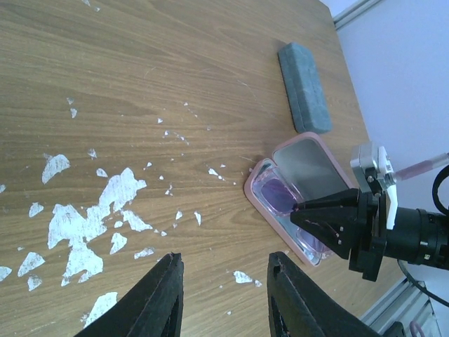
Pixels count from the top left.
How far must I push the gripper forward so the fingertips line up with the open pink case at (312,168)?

25.9 cm from the fingertips.

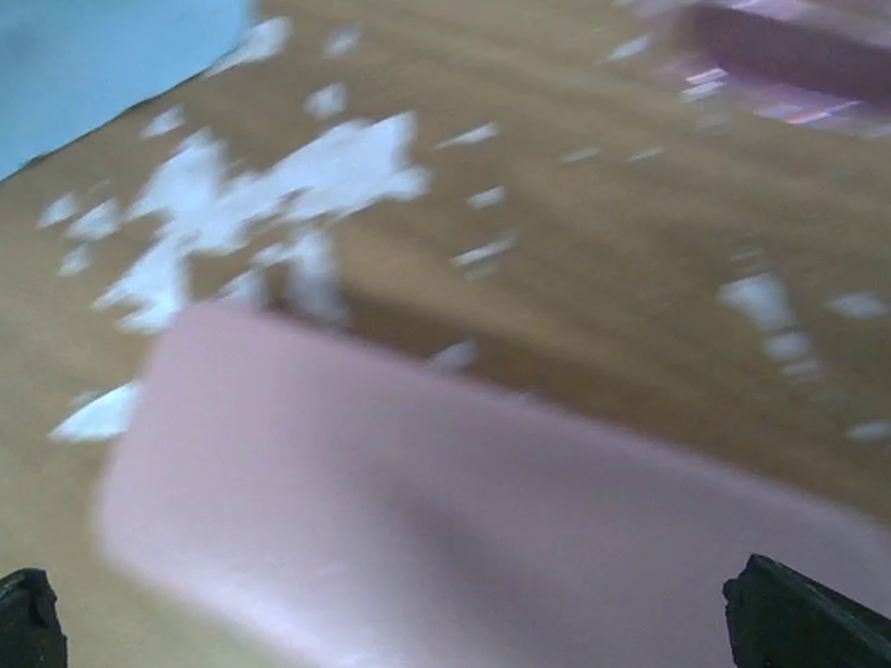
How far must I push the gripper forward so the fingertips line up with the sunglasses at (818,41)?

10.3 cm from the fingertips.

